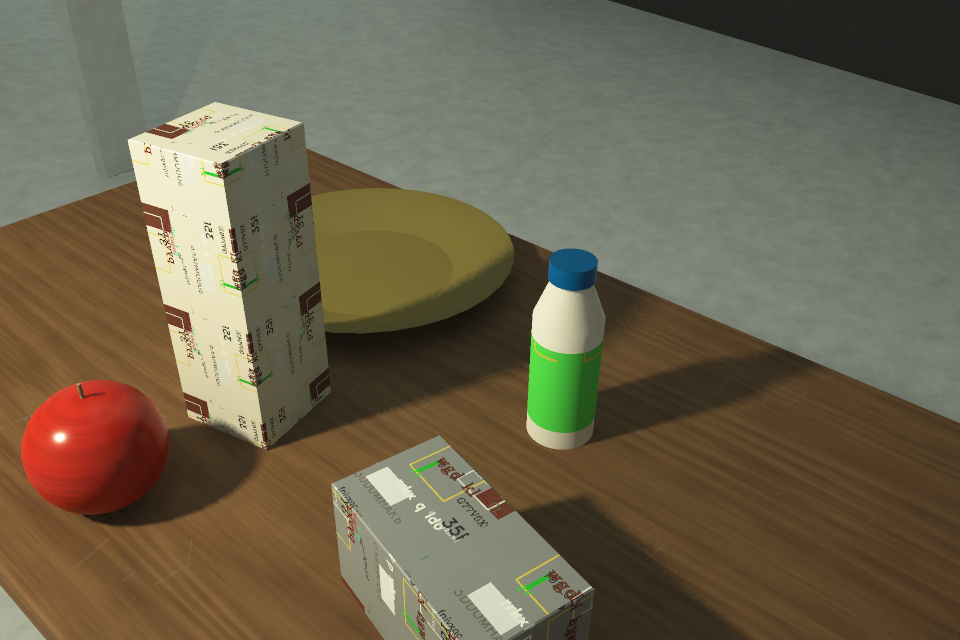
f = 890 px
Query: Give the depth of the bottle at pixel (566,353) relative to the camera.
Result: 55.7cm from the camera.
Query: Check if the plate at pixel (403,258) is closer to camera than the box at pixel (236,266). Yes or no?
Result: no
Query: Guess how far the point at (101,398) is from the lens.
Result: Roughly 52.2cm from the viewpoint.
Query: The point at (490,220) vs the point at (362,119): is the first one nearer the camera? Yes or no?
Result: yes
Query: Need depth of the point at (170,81) from the camera.
Result: Its depth is about 370.1cm.
Query: Which is the closer of the two, the point at (97,420) or the point at (200,77)?
Result: That's the point at (97,420).
Query: How far away from the viewer does the point at (832,599) sit?
Result: It's 50.1cm away.
Query: Distance, the point at (362,119) to the box at pixel (236,266)?
Result: I'd say 296.3cm.
